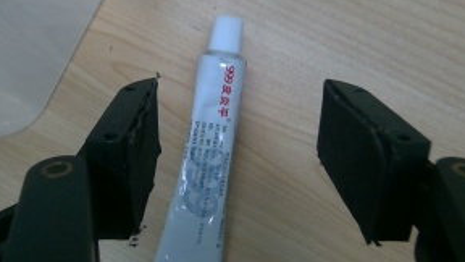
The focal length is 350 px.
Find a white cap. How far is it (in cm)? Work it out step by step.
Location: (228, 29)
Endpoints: (224, 50), (229, 16)
Span in the image = sqrt((229 - 224)**2 + (50 - 16)**2) = 34 px
True span ~ 1.5 cm
Depth = focal length * true span / span in the image = 350 * 1.5 / 34 = 15.4 cm
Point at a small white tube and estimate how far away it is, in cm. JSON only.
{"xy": [191, 241], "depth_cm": 15.3}
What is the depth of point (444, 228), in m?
0.059
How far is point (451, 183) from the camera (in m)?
0.062
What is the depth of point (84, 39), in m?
0.172
